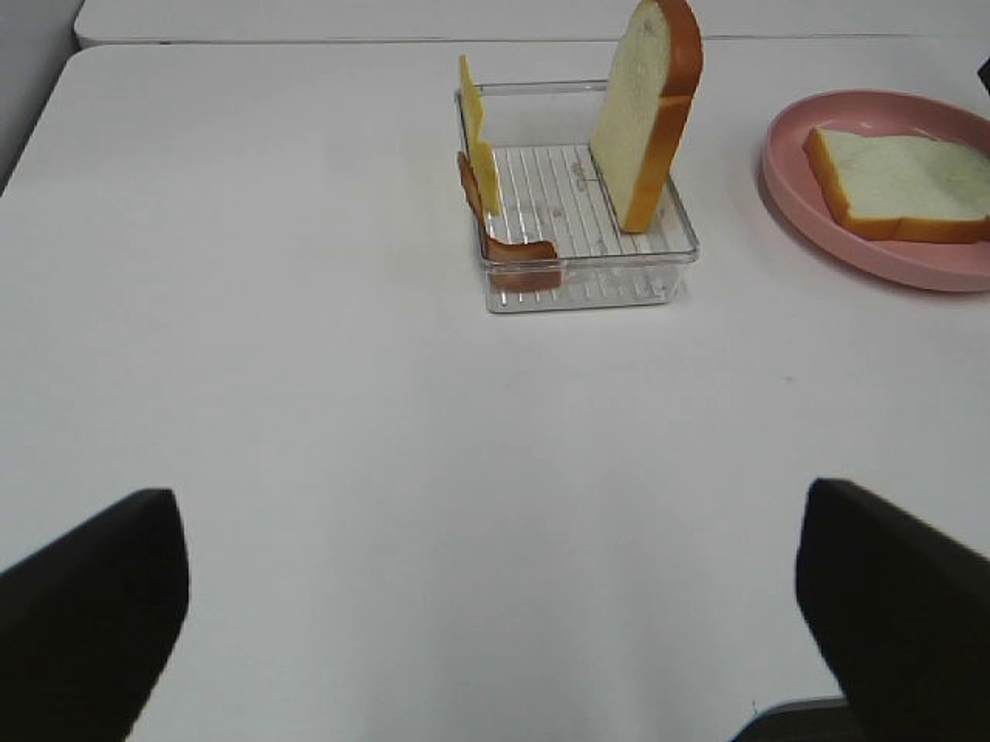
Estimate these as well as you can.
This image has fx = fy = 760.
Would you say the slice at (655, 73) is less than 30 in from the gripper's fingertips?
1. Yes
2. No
1
